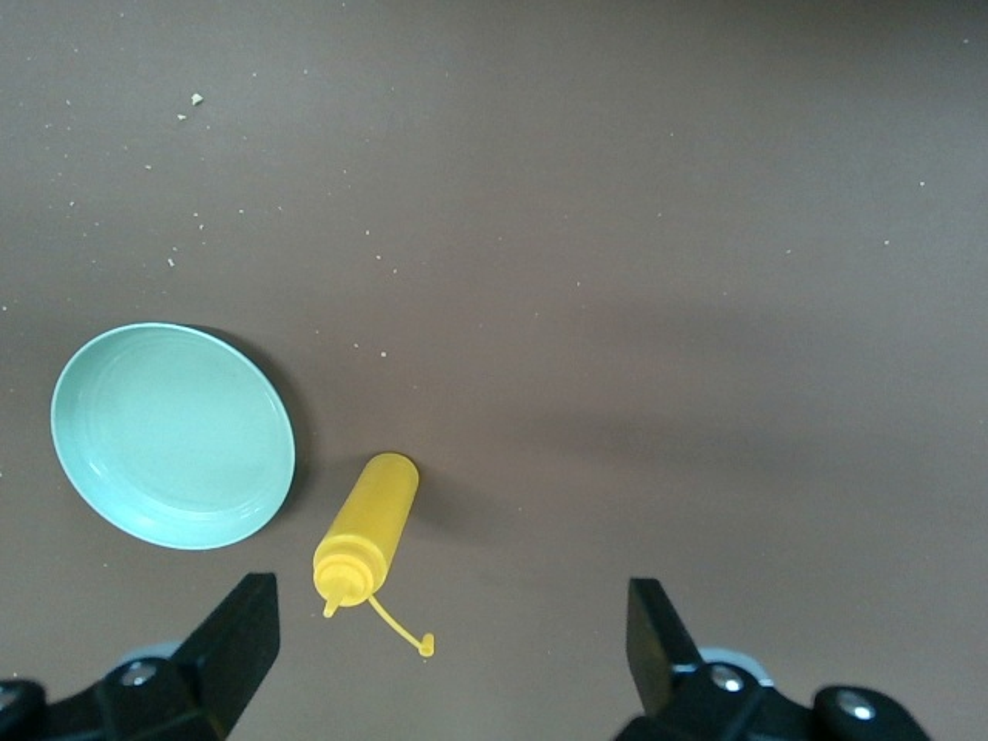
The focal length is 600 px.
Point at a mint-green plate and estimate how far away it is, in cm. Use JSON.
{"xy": [173, 431], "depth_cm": 50.2}
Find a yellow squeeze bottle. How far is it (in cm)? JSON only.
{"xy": [351, 562], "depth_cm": 36.9}
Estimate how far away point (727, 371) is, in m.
0.474
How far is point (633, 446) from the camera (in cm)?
49.4
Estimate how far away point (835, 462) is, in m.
0.495
